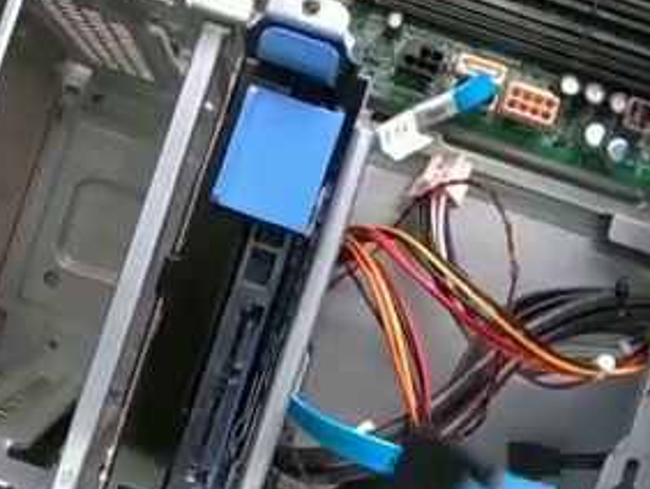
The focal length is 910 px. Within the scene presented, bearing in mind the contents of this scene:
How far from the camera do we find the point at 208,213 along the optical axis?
0.635 feet

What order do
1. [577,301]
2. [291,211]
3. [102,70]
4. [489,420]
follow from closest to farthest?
[291,211]
[577,301]
[102,70]
[489,420]

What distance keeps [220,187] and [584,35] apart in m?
0.197

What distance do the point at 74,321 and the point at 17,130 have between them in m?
0.083

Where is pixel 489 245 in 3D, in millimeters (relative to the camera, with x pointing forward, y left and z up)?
(350, -61, 0)

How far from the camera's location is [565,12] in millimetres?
338

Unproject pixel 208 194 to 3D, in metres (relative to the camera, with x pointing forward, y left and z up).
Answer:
(0.193, 0.025, 0.011)

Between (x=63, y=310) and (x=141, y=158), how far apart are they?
0.065 m

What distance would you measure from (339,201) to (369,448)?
0.242 ft

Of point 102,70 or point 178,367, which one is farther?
point 102,70

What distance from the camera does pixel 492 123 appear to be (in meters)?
0.340

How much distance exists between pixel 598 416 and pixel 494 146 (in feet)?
0.362

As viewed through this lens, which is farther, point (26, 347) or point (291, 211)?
point (26, 347)

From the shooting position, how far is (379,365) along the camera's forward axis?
0.350m

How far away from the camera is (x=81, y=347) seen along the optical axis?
1.111ft

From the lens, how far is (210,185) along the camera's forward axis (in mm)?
193

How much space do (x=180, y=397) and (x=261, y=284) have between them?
3.0 cm

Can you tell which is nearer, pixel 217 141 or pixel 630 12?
pixel 217 141

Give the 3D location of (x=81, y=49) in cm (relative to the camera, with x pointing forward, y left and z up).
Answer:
(30.0, 8.2, 6.6)

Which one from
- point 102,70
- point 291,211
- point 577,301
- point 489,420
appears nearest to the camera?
point 291,211

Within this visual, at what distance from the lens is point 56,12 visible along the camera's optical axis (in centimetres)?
24.9

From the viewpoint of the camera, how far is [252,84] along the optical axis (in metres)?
0.193

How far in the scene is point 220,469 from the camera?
0.198m
